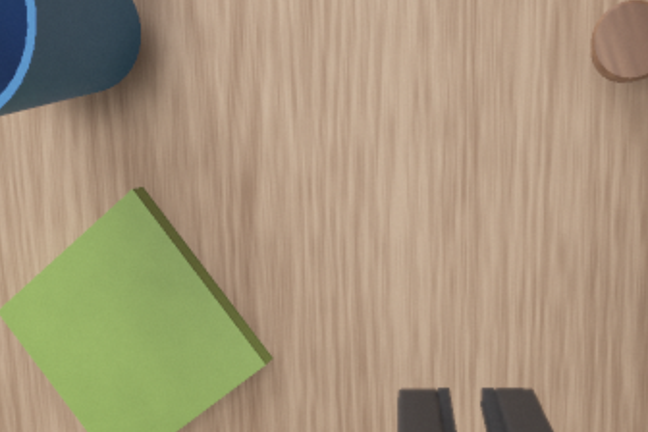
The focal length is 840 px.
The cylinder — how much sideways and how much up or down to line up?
Right 55 mm, up 42 mm
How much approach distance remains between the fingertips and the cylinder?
108 mm
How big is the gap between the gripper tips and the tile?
233 mm
